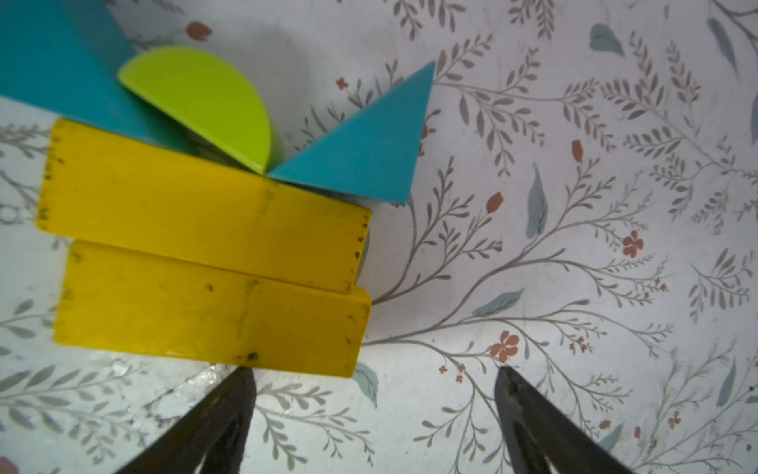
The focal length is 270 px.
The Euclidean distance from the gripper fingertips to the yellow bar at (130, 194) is 10 cm.
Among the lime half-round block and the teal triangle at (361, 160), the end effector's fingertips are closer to the teal triangle.
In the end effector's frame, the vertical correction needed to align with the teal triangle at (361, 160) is 7 cm up.
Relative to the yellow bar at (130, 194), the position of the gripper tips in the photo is lower.
